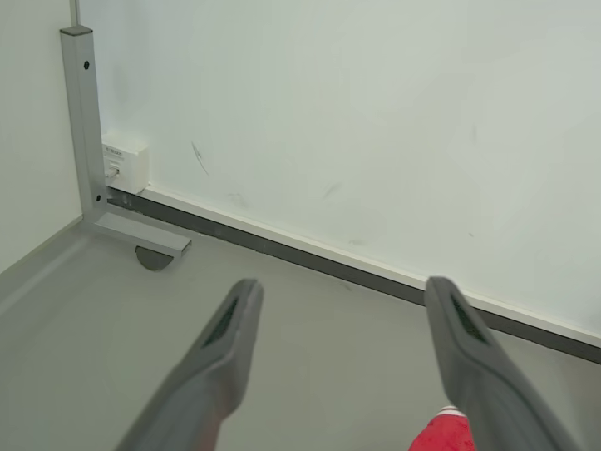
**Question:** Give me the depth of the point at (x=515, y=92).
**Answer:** 61.3 cm.

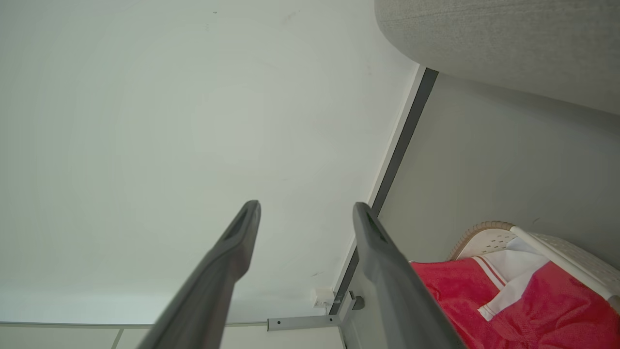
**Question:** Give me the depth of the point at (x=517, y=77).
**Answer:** 21.8 cm.

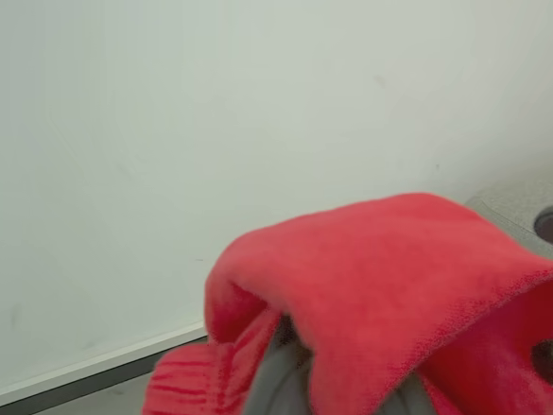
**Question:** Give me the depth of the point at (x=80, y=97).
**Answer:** 62.3 cm.

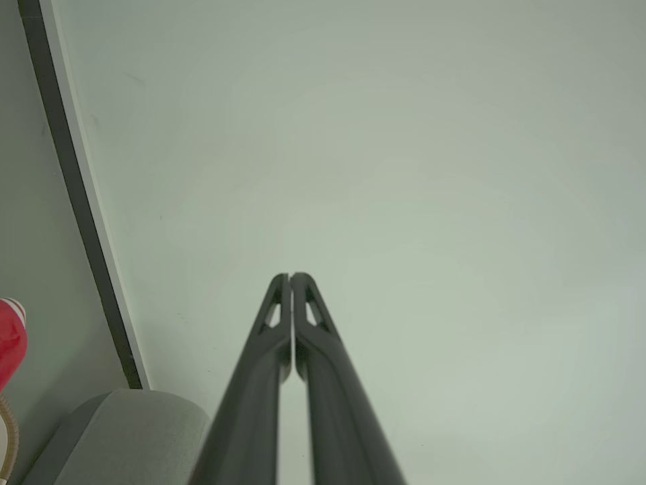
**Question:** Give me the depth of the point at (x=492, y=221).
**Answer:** 77.5 cm.

